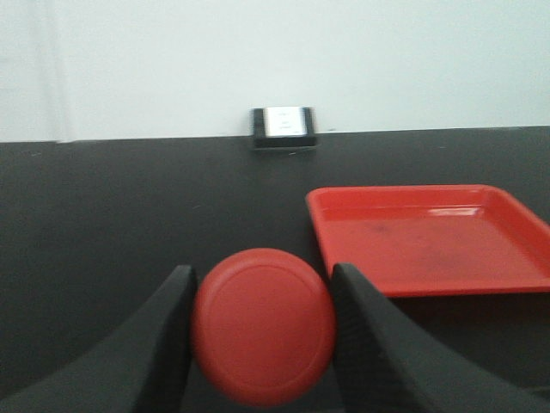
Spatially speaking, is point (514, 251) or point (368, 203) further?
point (368, 203)

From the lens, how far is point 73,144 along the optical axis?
983mm

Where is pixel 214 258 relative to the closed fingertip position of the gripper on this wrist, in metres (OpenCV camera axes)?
(-0.072, 0.067, 0.468)

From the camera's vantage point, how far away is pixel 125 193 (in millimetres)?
772

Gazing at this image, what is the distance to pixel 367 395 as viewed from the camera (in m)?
0.062

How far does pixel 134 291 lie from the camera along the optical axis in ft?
1.741

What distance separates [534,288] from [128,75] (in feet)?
2.830

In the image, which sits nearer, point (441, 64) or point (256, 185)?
point (256, 185)

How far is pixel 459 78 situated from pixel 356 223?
58.8cm

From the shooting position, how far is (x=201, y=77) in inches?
38.54

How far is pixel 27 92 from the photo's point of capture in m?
0.959

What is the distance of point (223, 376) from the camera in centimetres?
7.6

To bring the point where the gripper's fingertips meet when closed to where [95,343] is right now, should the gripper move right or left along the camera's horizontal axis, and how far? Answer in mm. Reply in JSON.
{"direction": "left", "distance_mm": 182}

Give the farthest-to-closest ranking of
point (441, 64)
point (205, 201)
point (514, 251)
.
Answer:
point (441, 64) > point (205, 201) > point (514, 251)

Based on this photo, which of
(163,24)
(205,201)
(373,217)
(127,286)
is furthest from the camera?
(163,24)

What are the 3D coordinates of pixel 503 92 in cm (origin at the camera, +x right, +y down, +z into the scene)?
(59.1, -23.9, 106.6)

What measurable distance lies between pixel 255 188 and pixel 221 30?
1.268 ft

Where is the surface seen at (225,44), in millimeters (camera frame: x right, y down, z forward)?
(-91, -322, 950)

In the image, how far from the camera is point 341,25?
95.5 cm

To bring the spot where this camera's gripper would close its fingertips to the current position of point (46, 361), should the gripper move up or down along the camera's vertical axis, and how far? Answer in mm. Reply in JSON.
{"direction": "down", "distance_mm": 146}

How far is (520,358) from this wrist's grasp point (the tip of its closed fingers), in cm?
43.7

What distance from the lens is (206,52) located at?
95.5cm

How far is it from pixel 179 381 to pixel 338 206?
62.9 cm

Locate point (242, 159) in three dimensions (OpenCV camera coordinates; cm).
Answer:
(-5.0, -6.2, 91.2)

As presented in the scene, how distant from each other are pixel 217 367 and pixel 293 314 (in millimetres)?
24

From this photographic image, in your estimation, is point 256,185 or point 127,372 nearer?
point 127,372

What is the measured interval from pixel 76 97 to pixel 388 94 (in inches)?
29.00
